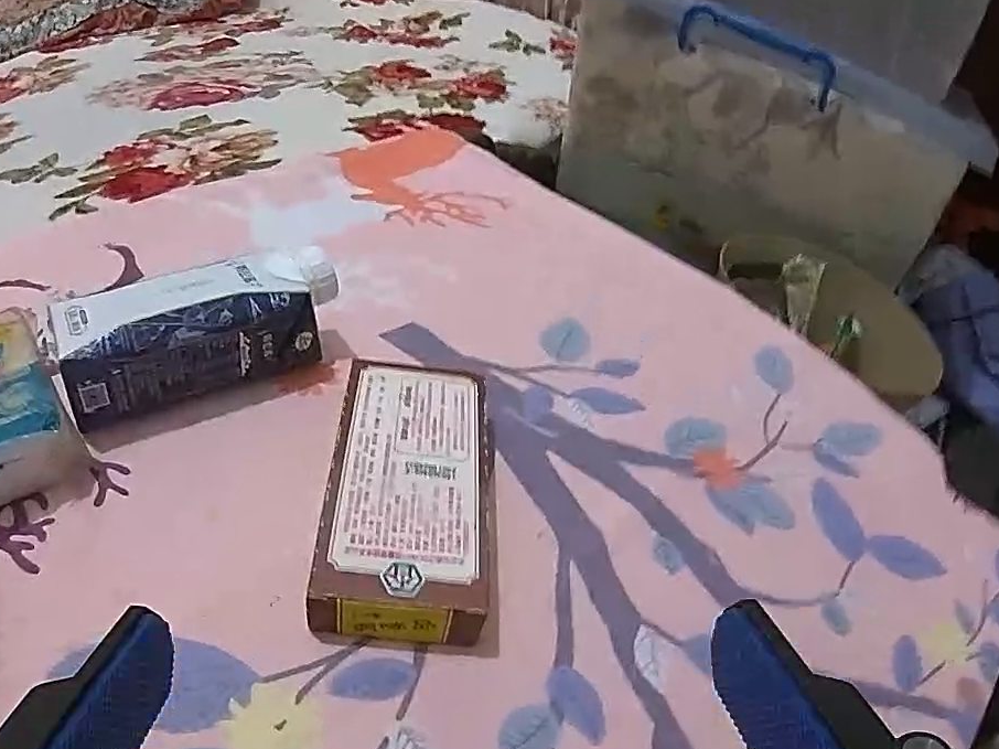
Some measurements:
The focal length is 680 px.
The brown box at pixel (406, 537) — depth? Answer: About 22.8 centimeters
What would you say the width of the brown box at pixel (406, 537) is? Answer: About 6.0 centimeters
What distance is there between the floral quilt at pixel (344, 60) and the brown box at pixel (406, 537)? Answer: About 100.6 centimeters
